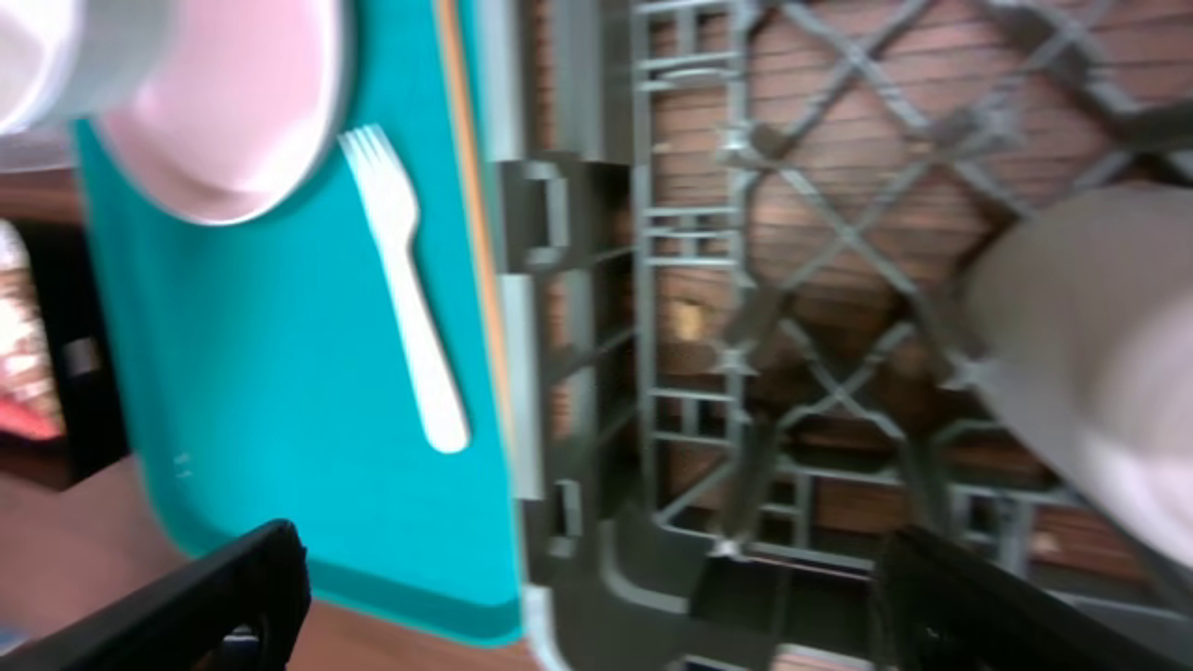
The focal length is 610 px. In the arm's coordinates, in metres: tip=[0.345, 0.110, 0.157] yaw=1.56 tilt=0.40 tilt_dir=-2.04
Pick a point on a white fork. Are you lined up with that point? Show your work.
White fork: at (386, 192)
Spot straight below the gripper: (738, 327)
Gap right in the image ≈ -0.166 m
Gap up in the image ≈ 0.049 m
Image right, in the arm's axes = (cos(yaw), sin(yaw)) = (cos(1.56), sin(1.56)) = (0.011, 1.000)
Image up, in the arm's axes = (-sin(yaw), cos(yaw)) = (-1.000, 0.011)
Move = gap right × image right + gap up × image up = -0.166 × (0.011, 1.000) + 0.049 × (-1.000, 0.011) = (-0.051, -0.165) m
New position = tip + move = (0.345, 0.110) + (-0.051, -0.165) = (0.294, -0.055) m
Distance to move = √((-0.051)² + (-0.165)²) = 0.173 m
Lined up (within 0.02 m)? 0.173 ≥ 0.02, so no
